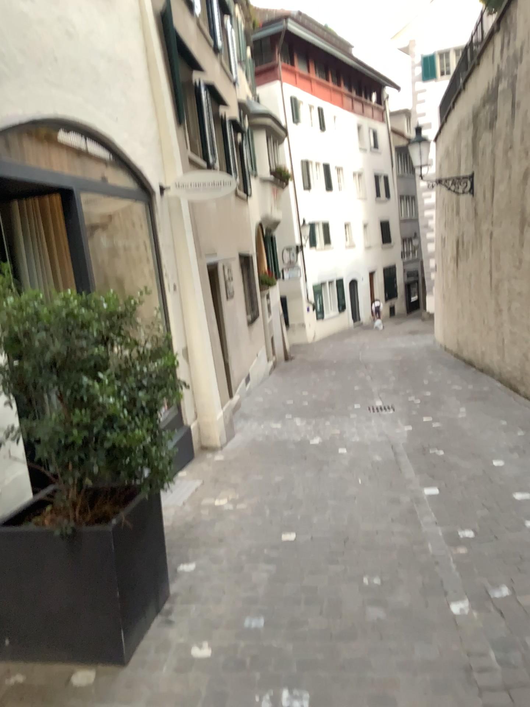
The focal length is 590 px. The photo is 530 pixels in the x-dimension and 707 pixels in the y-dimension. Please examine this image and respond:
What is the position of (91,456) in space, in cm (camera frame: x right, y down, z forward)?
(-73, 43, 244)

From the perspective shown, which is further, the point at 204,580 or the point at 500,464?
the point at 500,464

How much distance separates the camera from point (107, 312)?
2.56 m

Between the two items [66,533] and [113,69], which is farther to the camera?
[113,69]

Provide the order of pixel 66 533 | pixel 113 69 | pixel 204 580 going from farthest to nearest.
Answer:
pixel 113 69, pixel 204 580, pixel 66 533

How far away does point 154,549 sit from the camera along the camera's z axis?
9.37ft

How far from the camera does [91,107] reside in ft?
13.9

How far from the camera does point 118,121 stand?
4.77 m

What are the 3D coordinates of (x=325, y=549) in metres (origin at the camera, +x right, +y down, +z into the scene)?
(0.36, 1.18, 3.51)

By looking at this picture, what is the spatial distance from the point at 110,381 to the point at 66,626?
1.08 m

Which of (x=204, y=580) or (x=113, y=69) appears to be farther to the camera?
(x=113, y=69)

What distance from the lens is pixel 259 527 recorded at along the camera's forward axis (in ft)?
12.8

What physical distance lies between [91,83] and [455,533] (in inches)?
158

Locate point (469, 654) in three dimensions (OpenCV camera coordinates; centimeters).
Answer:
(83, 124, 241)

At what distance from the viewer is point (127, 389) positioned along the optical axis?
2.55 metres

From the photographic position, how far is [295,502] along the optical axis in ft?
14.3

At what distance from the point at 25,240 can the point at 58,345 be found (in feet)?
7.89

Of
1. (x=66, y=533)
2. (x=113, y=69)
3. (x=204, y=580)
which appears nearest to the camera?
(x=66, y=533)

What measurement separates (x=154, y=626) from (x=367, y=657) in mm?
999

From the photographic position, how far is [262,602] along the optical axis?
293cm

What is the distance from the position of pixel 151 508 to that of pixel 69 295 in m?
1.09

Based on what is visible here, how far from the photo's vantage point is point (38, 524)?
255cm

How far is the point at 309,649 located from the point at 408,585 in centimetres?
75
